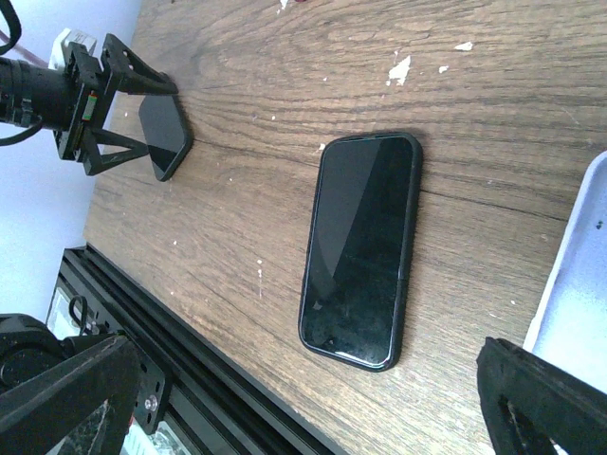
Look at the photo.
Question: Find the depth of the spot at (320, 437). (Unit: centimetres) A rough figure will do. Digits only.
Answer: 26

Question: I'd like to know which is nearer the camera: the spot at (490, 209) or the spot at (118, 410).
Answer: spot at (118, 410)

Question: Please compare the spot at (257, 71) and the spot at (74, 197) and say which is nearer to the camera.
Answer: spot at (257, 71)

Question: What depth does the camera see the spot at (141, 83) at (centimetres)? A rough figure will do. Digits only.
Answer: 36

Question: Checking: how far is the spot at (253, 93) from my camera right now (centimetres)? A rough figure will do. Digits only.
Answer: 36

